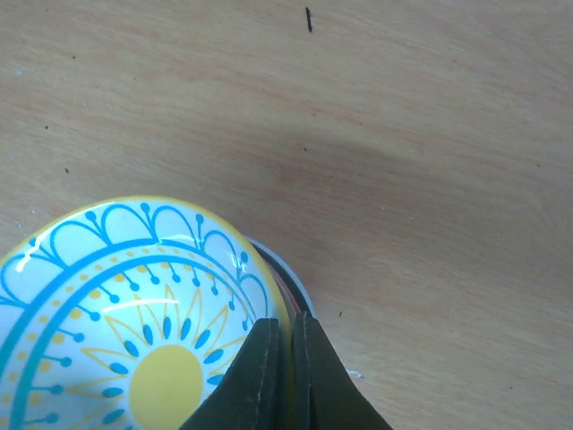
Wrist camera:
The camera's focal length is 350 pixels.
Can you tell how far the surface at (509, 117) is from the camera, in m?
0.232 metres

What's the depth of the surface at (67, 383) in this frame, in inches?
4.7 inches

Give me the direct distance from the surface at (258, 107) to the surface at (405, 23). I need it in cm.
11.5 centimetres

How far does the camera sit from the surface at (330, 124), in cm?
23.6 centimetres

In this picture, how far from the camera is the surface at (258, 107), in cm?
23.8 centimetres

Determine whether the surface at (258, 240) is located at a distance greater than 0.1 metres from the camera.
Yes

